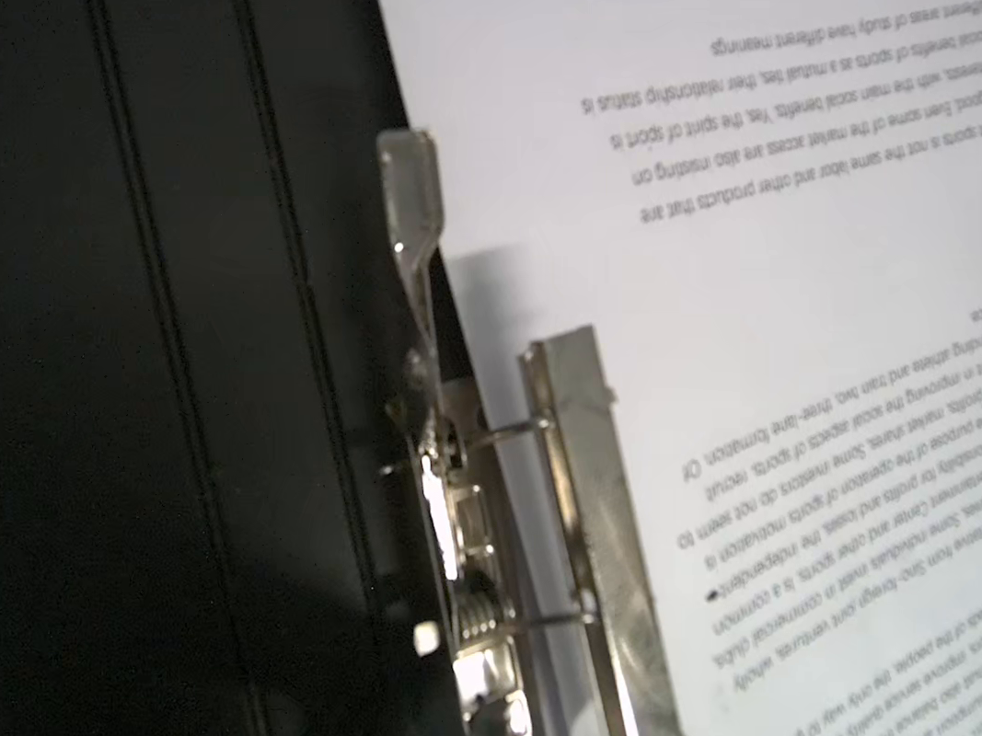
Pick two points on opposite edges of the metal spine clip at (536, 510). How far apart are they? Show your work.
Real size ≈ 3.1 cm
Edge pixels: (425, 534), (627, 491)
Size in the image = √((627 − 425)² + (534 − 491)²) = 207 px
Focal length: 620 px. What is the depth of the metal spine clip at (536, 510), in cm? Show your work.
Depth = focal length × real size ÷ size in the image = 620 × 3.1 ÷ 207 = 9.3 cm
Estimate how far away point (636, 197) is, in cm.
11.2
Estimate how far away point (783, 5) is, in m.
0.125
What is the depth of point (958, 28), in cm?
14.2
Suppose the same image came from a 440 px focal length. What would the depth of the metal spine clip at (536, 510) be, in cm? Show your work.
Depth = focal length × real size ÷ size in the image = 440 × 3.1 ÷ 207 = 6.6 cm
